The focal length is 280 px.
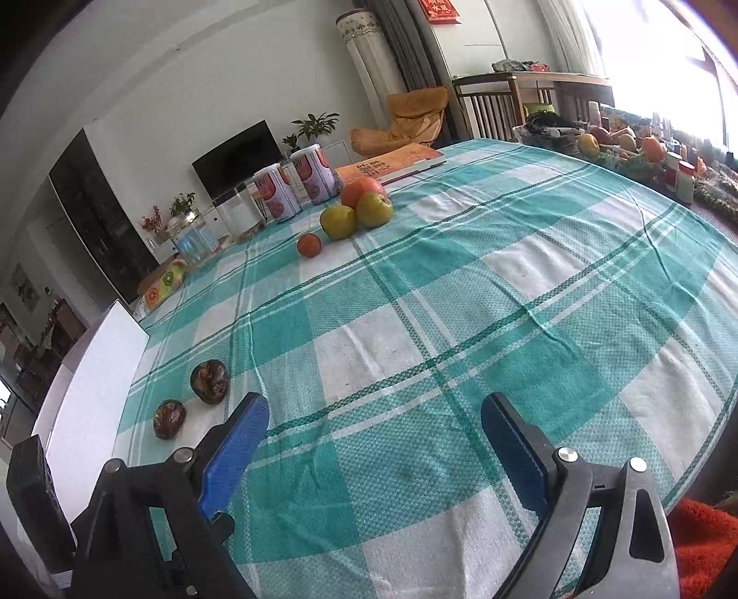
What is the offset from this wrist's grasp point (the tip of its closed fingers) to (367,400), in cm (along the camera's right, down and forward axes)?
(-0.5, 1.9, 5.5)

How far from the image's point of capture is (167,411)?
0.217 meters

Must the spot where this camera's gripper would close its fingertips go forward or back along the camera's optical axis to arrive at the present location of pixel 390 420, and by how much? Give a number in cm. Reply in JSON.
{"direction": "forward", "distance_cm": 4.1}

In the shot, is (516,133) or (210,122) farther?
(210,122)

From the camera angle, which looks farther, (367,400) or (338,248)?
(338,248)

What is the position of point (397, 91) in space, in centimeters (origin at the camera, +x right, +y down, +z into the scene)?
(22.5, -209.3, 201.6)

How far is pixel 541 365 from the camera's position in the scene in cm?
15.5

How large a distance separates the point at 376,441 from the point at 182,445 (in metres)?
0.191

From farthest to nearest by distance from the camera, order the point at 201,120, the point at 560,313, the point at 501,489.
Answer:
the point at 201,120 → the point at 560,313 → the point at 501,489

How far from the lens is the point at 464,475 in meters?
0.129

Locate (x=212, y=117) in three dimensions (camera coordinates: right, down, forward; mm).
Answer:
(-1605, -1992, 1962)

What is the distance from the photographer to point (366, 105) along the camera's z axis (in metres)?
2.304

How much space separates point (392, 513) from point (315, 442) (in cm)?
7.1

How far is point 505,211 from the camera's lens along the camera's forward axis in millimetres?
298

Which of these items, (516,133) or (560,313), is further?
(516,133)

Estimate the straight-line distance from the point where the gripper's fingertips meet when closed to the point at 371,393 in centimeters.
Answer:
5.9

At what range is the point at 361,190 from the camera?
0.371 metres

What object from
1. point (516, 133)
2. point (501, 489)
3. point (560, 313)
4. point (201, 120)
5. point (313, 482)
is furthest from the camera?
point (201, 120)

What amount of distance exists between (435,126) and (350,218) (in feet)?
5.331

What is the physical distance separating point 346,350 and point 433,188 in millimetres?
311

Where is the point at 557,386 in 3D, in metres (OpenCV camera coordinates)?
(0.111, 0.042, 0.142)

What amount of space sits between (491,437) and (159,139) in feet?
11.322

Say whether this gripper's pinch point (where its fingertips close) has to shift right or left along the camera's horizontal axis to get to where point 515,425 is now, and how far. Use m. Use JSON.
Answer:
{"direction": "right", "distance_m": 0.047}

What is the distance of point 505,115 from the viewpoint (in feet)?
5.070

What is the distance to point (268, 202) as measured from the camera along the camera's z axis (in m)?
0.515

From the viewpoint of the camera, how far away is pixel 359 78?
2109 mm

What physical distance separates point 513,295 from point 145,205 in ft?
11.390
